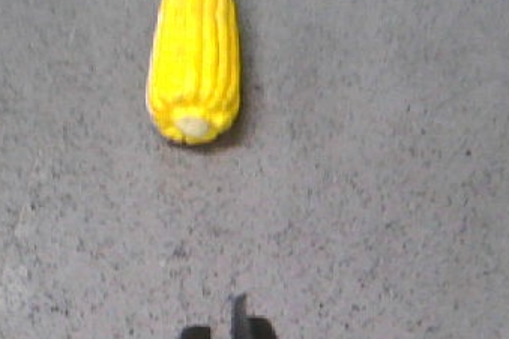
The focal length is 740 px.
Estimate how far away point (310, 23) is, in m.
0.494
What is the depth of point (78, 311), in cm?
33.9
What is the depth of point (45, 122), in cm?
43.0
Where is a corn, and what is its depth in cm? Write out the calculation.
Pixel: (194, 59)
Edges: (153, 45), (237, 45)
Span in the image = 237 − 153 = 84 px
True span ≈ 4.8 cm
Distance from the camera = focal length × true span ÷ span in the image = 740 × 4.8 ÷ 84 = 42.3 cm
